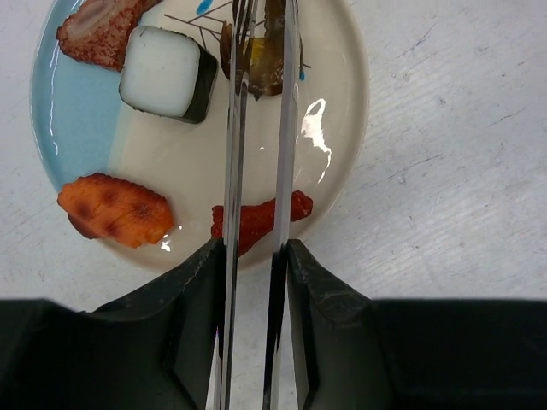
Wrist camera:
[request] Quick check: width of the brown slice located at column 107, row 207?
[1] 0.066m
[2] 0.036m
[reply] 2
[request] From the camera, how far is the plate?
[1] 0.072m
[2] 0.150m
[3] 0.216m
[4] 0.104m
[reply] 3
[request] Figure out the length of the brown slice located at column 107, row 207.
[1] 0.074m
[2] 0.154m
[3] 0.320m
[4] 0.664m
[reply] 1
